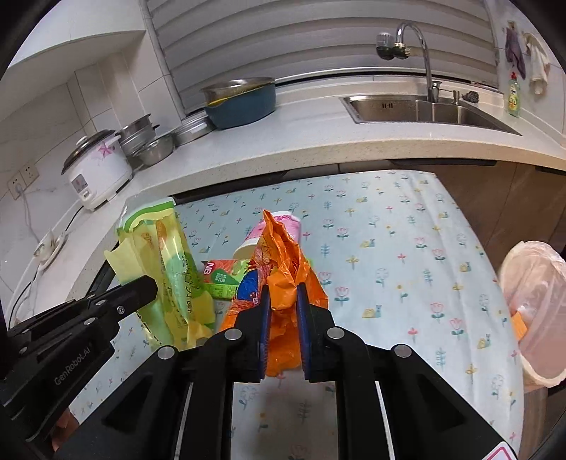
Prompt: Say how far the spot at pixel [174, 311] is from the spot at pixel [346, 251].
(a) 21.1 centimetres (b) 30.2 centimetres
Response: a

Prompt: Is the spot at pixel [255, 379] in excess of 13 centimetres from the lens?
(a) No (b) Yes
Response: a

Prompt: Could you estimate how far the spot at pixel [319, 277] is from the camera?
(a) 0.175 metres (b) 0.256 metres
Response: b

